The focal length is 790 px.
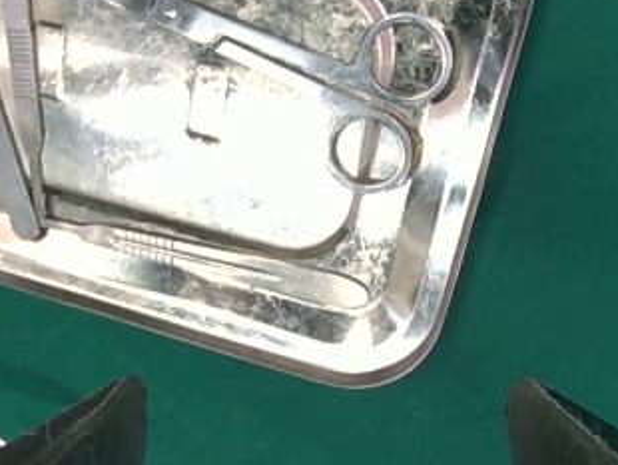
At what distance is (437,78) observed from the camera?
0.241 m

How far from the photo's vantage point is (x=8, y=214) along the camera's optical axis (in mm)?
296

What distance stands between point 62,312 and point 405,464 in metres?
0.142

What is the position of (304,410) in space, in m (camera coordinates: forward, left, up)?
(0.285, 0.002, -0.065)

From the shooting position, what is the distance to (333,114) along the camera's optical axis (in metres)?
0.253

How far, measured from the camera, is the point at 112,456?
125 mm

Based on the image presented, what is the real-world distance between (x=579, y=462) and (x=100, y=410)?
0.239 feet

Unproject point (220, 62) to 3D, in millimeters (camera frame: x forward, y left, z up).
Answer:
(259, 28, 54)

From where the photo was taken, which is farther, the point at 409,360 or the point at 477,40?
the point at 409,360

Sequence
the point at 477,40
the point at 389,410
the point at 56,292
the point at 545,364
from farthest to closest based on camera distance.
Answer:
the point at 56,292 > the point at 389,410 > the point at 545,364 > the point at 477,40

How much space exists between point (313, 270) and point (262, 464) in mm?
83

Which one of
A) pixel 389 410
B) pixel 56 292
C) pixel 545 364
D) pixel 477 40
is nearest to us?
pixel 477 40

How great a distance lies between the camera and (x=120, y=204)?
0.283 metres

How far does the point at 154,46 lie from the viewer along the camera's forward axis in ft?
0.865

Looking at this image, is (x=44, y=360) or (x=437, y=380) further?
(x=44, y=360)

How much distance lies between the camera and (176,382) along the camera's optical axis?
29.6cm

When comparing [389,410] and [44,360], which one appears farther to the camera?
[44,360]

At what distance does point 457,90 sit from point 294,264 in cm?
8.0

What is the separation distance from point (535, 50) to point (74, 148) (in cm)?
15.8

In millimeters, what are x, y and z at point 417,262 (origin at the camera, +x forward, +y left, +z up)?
(256, -36, -10)

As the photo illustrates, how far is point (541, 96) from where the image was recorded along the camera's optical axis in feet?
0.769

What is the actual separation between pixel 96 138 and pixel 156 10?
4.9cm

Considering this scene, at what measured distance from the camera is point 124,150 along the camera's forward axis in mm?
277
